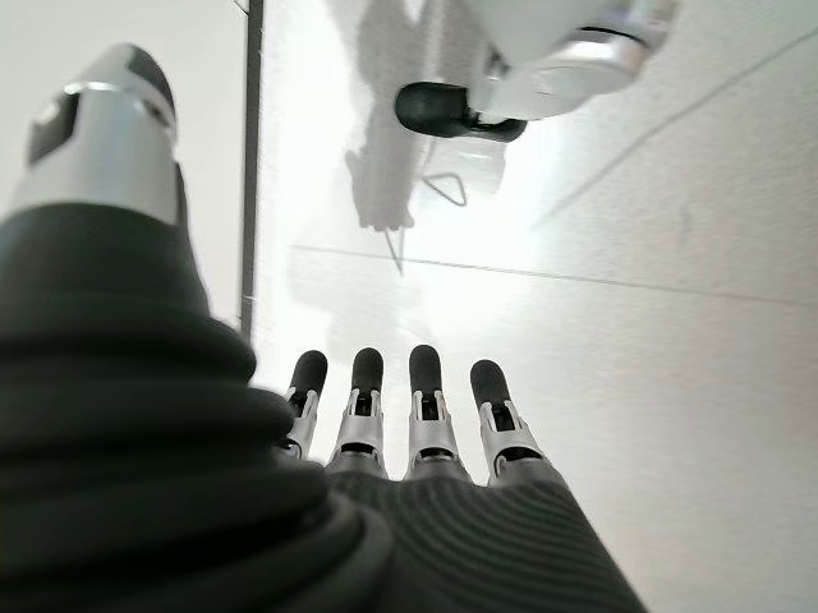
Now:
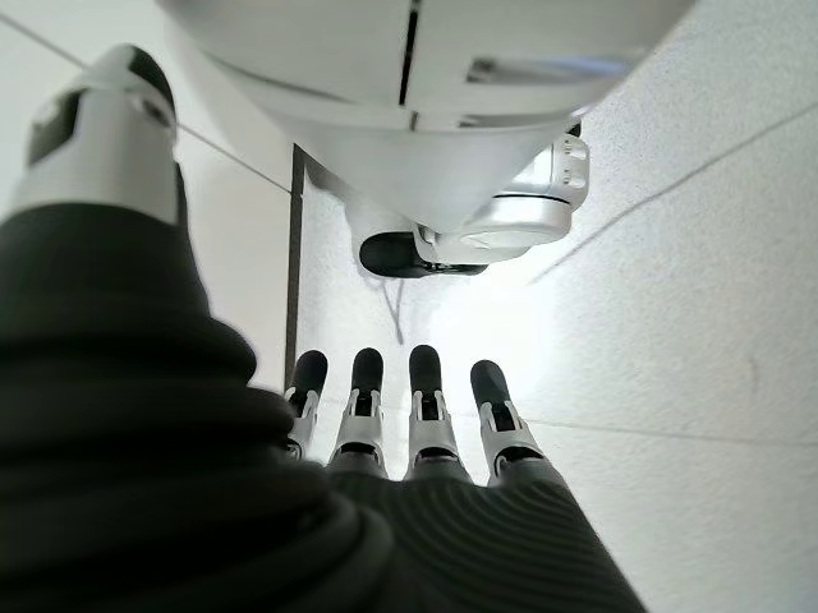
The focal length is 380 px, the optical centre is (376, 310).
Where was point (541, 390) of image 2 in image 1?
[505, 230]
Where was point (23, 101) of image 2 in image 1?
out of view
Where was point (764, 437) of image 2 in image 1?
[709, 275]
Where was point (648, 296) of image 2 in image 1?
[618, 134]
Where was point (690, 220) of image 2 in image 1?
[668, 53]
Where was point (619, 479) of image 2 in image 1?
[568, 312]
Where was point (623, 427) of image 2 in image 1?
[577, 264]
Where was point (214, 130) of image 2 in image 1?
out of view
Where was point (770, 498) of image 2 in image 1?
[707, 332]
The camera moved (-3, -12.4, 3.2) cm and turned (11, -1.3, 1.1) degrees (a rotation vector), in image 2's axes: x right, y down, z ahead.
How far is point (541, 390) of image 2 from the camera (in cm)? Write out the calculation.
In image 1: (505, 230)
Lens distortion: small
With the camera's turn undone = (505, 230) rotated by (-11, 1.3, -1.1) degrees = (511, 301)
Parallax in y = 301 - 390 = -89 px
Pixels from centre = 301 - 310 = -9 px
Depth = (focal length · move down - pixels from centre · move ahead) / parallax = (380 · (-12.4) - (-9) · 3.2) / (-89) = (-4712 - (-28.8)) / (-89) = -4683.2 / (-89) = 52.6 cm
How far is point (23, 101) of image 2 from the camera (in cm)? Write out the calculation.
In image 1: out of view, so can't triangulate
Estimated depth ≈ 19.2 cm
